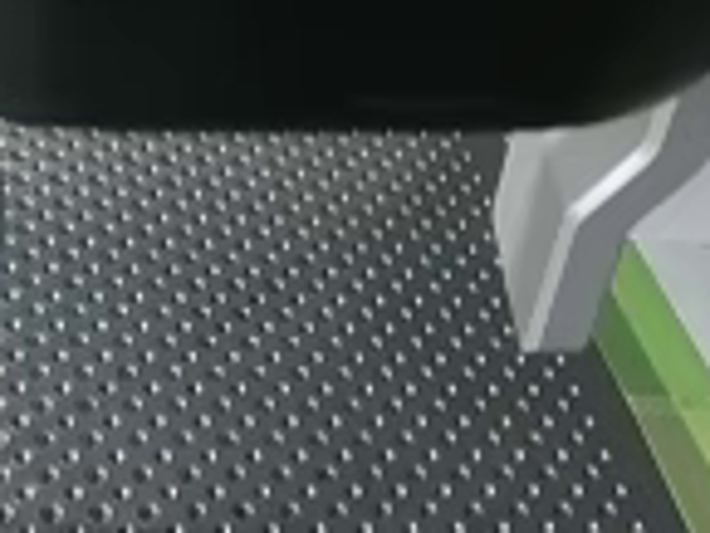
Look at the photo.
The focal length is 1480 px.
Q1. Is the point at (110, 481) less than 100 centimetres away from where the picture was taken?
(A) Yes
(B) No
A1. A

